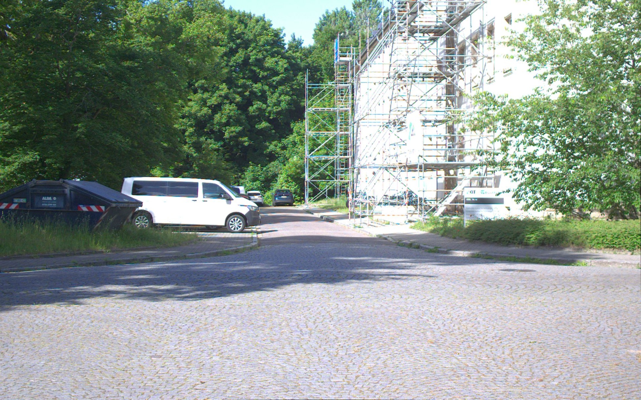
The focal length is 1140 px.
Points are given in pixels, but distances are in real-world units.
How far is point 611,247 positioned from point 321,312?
14607mm

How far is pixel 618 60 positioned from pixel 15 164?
34.9 metres

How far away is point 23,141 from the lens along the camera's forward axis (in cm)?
5866

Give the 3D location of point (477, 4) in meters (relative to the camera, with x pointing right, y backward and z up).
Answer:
(6.82, -48.95, 8.17)

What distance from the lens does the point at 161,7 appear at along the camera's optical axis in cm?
6620

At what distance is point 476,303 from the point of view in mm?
15731

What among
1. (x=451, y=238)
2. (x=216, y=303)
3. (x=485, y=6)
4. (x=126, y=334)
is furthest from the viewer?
(x=485, y=6)

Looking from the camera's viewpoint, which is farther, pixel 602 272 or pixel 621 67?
pixel 621 67

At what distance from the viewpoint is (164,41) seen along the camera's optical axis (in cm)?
6617

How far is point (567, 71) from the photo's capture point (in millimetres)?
31711

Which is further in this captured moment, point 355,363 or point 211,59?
point 211,59

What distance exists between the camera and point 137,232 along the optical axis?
2929 cm

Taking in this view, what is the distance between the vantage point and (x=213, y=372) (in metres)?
9.47

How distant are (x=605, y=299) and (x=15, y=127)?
44.3 meters

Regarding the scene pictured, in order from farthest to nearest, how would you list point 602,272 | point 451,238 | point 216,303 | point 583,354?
point 451,238
point 602,272
point 216,303
point 583,354

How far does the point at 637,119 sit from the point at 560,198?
3.25m

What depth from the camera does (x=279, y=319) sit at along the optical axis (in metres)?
13.4

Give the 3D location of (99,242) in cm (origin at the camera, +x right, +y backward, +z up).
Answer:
(-519, -2713, -110)

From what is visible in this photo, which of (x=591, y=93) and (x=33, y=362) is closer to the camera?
(x=33, y=362)

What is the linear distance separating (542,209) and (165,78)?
103 ft

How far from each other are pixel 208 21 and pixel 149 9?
14.6 feet

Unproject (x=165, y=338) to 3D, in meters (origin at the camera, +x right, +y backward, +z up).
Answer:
(-1.59, -11.83, -1.46)

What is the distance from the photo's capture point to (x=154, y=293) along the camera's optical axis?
16.6 meters
